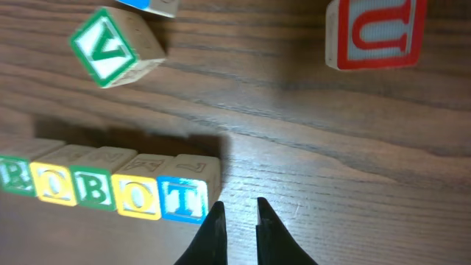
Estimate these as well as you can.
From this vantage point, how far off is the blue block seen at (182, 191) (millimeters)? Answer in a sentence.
The blue block seen at (182, 191) lies at roughly 133 mm from the camera.

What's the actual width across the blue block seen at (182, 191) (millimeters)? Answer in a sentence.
To grasp the blue block seen at (182, 191), the gripper must open about 29 mm.

